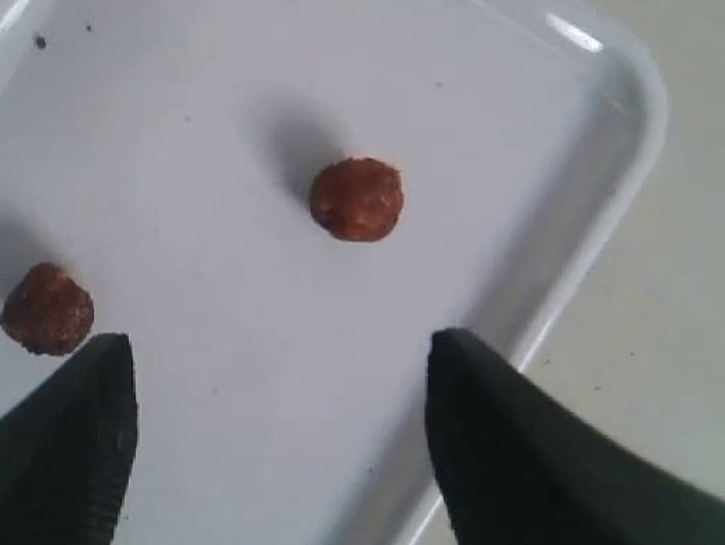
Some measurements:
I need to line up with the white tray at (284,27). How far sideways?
right 0.003 m

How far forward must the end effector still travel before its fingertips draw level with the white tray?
0.117 m

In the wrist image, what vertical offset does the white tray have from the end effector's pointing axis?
up 0.046 m

